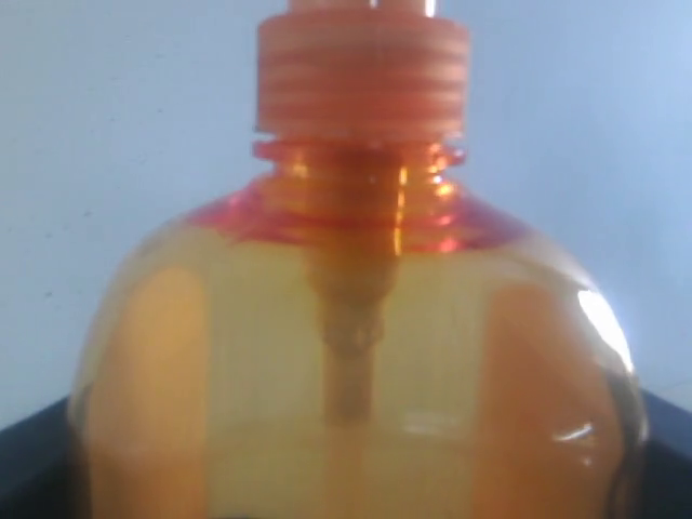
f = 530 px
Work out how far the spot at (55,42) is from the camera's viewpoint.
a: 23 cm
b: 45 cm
b
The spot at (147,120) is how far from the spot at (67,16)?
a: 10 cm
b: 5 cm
a
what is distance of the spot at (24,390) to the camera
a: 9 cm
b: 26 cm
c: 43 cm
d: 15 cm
c
